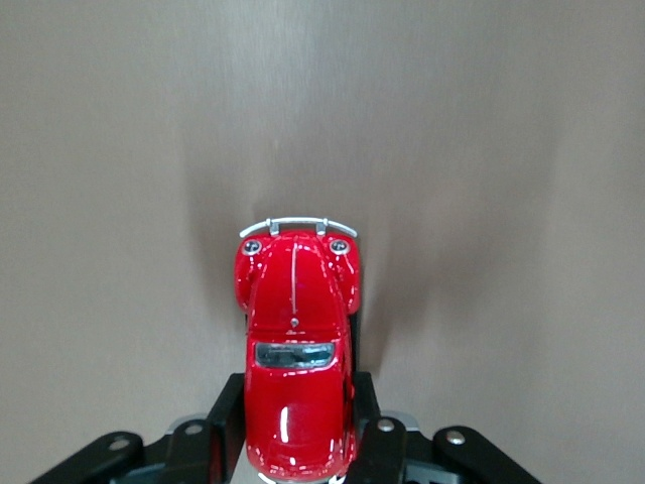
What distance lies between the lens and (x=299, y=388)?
12.9 cm

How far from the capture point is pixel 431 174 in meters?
0.14

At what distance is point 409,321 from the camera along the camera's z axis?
6.20 inches

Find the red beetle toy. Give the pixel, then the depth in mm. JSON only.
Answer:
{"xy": [296, 358], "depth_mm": 129}

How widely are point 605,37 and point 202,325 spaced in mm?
183

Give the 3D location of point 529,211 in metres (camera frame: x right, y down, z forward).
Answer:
(0.077, -0.013, 0.147)

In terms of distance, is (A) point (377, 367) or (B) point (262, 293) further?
(A) point (377, 367)

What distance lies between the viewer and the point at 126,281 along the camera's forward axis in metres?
0.16

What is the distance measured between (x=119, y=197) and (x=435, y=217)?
12.2 cm

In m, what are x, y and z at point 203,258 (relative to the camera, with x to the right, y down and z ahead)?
(-0.048, 0.005, 0.154)

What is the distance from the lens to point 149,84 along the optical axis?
141 millimetres

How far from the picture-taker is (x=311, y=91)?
0.14 m

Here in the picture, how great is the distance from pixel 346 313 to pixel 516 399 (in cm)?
8.8

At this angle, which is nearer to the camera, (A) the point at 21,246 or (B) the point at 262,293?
(B) the point at 262,293

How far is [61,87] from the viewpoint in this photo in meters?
0.14

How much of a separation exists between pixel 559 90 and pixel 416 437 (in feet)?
0.42

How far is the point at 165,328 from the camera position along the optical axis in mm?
161

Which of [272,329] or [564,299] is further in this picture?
[564,299]
